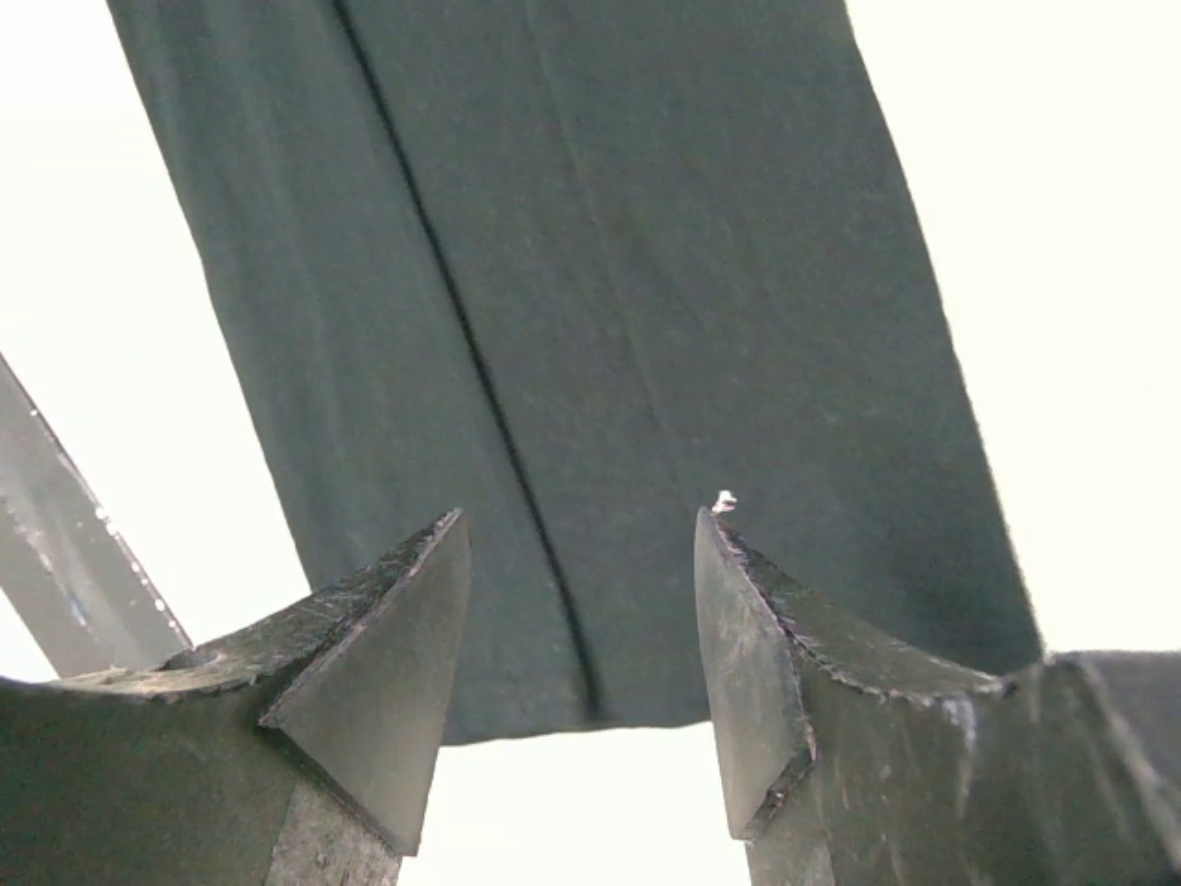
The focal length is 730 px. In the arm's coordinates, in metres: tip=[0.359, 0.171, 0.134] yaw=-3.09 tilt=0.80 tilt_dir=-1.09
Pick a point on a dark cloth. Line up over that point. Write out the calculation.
Dark cloth: pixel (567, 268)
Going straight down, the gripper lands at: (723, 442)
Offset right in the picture ≈ -0.061 m
Offset up in the picture ≈ 0.061 m
Picture right, in the arm's axes = (cos(yaw), sin(yaw)) = (cos(-3.09), sin(-3.09)) = (-0.999, -0.052)
Picture up, in the arm's axes = (-sin(yaw), cos(yaw)) = (0.052, -0.999)
Move = offset right * picture right + offset up * picture up = -0.061 * (-0.999, -0.052) + 0.061 * (0.052, -0.999) = (0.064, -0.058) m
Target = tip + move = (0.359, 0.171) + (0.064, -0.058) = (0.423, 0.113) m
Distance to move = sqrt(0.064^2 + (-0.058)^2) = 0.086 m
Lined up to begin with (within 0.02 m)? 0.086 >= 0.02, so no
